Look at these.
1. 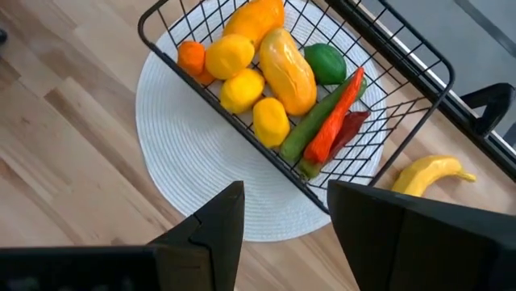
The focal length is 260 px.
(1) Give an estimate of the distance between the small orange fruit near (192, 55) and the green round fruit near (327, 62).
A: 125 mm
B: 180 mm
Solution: B
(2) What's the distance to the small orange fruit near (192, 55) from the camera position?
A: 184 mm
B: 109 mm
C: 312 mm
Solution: C
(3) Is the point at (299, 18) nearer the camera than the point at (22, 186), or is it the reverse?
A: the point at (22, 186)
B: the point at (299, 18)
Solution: A
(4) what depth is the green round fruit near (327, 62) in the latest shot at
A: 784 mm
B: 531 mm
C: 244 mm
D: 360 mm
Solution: D
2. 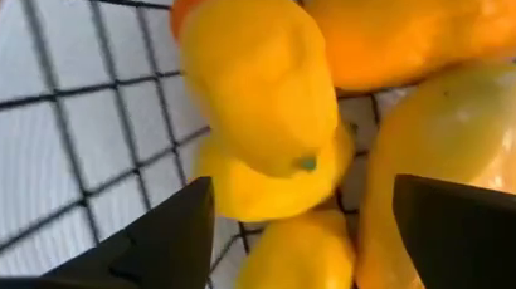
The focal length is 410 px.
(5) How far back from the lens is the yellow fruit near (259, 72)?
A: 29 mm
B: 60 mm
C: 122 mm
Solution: C
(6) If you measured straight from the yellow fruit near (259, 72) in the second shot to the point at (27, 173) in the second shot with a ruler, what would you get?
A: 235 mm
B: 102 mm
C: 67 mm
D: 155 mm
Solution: D
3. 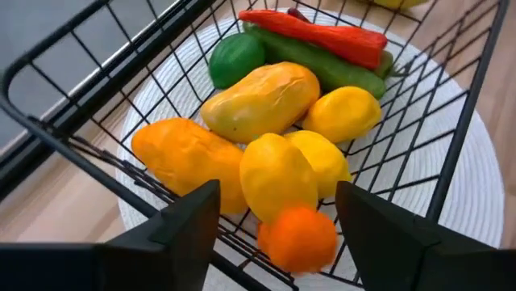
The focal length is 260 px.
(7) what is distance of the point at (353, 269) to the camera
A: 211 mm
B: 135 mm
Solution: A
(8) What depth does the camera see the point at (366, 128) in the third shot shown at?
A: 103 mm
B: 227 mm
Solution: B
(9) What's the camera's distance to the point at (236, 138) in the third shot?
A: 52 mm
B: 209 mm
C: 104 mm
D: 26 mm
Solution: B
